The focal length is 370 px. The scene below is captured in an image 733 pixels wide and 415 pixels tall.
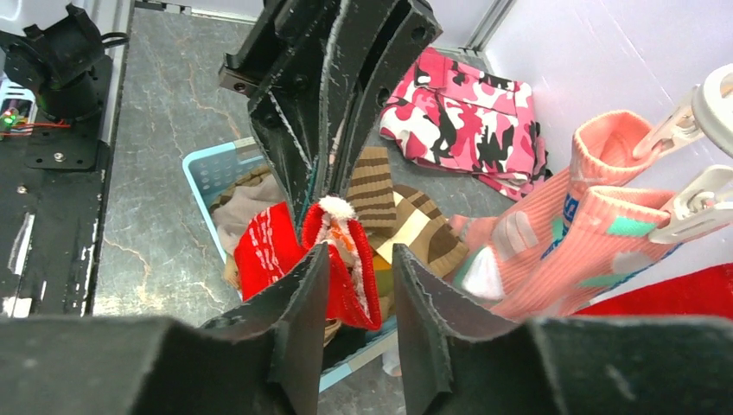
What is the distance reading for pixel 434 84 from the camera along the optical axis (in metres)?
0.701

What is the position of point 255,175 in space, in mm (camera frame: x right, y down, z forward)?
(-148, -46, 505)

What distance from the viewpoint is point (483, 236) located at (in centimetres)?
41.5

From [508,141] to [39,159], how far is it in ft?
2.292

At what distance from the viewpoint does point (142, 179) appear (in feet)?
1.584

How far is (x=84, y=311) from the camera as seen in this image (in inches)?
15.57

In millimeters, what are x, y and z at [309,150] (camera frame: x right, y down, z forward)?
(-27, -29, 185)

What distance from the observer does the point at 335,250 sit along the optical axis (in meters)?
0.170

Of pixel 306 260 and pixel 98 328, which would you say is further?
pixel 306 260

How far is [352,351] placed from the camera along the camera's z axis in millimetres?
427

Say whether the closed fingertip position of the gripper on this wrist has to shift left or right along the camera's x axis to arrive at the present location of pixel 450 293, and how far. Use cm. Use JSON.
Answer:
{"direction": "right", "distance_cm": 2.3}

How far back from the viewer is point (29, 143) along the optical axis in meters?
0.450

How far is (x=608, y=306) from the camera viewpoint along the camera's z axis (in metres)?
0.234

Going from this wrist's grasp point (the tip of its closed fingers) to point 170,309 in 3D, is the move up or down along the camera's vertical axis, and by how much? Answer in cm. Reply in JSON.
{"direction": "down", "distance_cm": 9.8}

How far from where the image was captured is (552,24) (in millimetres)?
717

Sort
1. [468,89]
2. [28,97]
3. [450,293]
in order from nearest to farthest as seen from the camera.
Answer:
[450,293], [28,97], [468,89]

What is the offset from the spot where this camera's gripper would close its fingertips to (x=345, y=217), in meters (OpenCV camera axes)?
(-0.007, -0.013, 0.013)

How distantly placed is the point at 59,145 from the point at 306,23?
18.03 inches

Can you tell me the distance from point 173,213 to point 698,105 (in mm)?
507

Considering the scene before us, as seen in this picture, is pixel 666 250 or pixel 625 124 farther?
pixel 625 124

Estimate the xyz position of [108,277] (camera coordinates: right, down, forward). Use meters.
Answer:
(-0.289, 0.078, 0.418)

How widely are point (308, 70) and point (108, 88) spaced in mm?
489

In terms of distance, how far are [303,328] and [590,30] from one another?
0.774 m

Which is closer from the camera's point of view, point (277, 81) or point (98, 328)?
point (98, 328)

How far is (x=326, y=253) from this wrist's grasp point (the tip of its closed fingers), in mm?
20

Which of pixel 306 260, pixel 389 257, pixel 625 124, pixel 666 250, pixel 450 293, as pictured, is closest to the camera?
pixel 450 293

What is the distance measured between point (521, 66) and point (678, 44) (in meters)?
0.304
